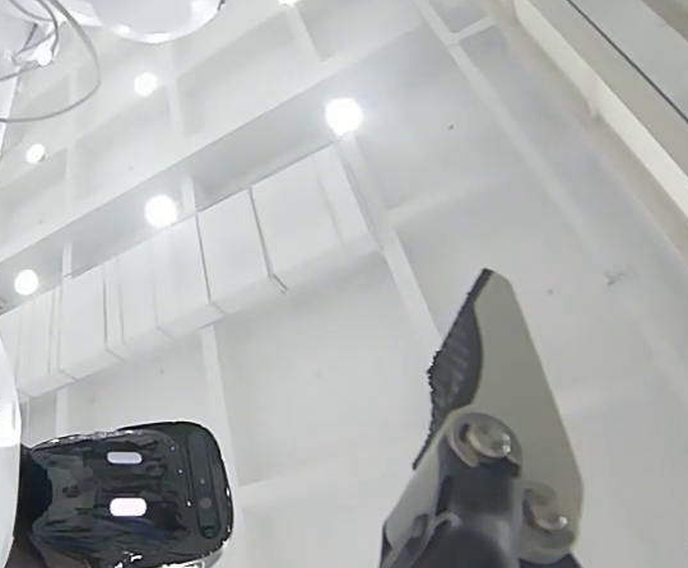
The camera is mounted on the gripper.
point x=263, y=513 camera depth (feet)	14.4
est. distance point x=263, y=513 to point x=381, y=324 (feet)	5.4
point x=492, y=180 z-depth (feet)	18.4
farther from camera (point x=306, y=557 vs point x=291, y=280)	point x=291, y=280
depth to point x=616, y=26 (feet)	17.1
